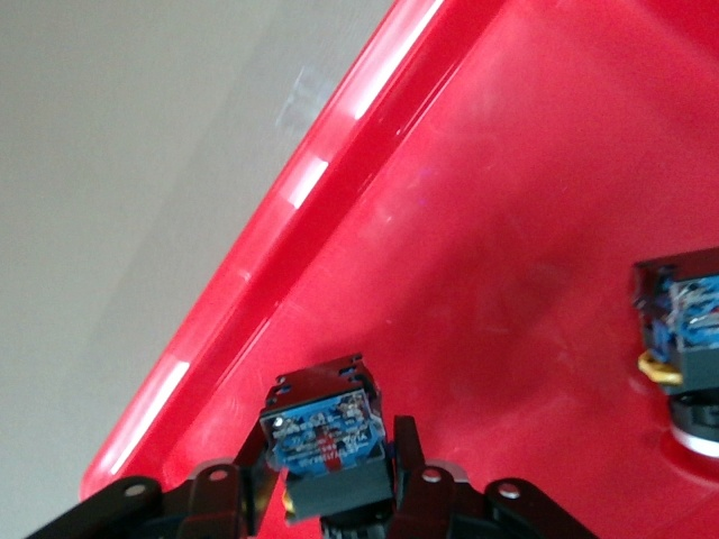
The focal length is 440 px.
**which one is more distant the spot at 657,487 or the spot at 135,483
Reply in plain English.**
The spot at 657,487.

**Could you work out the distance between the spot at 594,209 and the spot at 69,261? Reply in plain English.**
Roughly 22cm in a straight line.

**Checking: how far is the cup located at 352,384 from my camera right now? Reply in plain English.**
I can't see the cup here.

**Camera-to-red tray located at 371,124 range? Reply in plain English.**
Somewhere near 14cm.

